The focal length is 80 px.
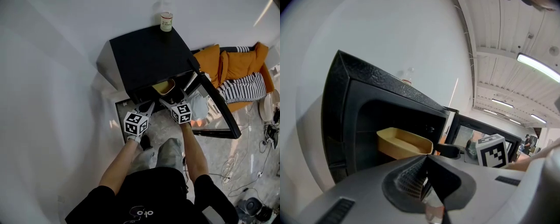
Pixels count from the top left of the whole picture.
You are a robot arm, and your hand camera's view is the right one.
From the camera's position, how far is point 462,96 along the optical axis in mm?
2001

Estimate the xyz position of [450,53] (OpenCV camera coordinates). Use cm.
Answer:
(38.3, -78.8, 84.5)

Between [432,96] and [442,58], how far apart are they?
454mm

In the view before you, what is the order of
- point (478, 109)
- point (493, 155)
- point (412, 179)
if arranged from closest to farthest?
point (412, 179) → point (493, 155) → point (478, 109)

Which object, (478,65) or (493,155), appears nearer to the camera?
(493,155)

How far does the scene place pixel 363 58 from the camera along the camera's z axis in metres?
0.290

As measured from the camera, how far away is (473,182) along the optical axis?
38 millimetres

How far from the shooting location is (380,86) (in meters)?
0.080

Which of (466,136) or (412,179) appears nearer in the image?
(412,179)

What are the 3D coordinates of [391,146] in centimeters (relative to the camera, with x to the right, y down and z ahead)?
(-7.5, 8.6, 17.8)

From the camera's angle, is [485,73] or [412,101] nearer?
[412,101]

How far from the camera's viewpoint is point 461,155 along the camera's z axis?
15.7 centimetres

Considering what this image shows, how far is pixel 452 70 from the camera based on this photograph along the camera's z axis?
1027 millimetres

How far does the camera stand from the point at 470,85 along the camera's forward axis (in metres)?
2.582

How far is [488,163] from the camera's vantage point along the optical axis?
91mm

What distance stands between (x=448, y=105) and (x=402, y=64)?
1056 millimetres

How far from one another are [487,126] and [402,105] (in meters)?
0.354

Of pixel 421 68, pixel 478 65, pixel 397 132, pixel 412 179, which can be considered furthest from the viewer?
pixel 478 65

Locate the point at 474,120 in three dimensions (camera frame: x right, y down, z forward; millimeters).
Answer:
(228, 35, 279)

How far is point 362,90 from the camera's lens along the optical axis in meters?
0.066

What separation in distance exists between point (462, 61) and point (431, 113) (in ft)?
5.518

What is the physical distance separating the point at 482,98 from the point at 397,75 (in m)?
4.576

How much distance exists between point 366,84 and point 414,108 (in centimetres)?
8.7
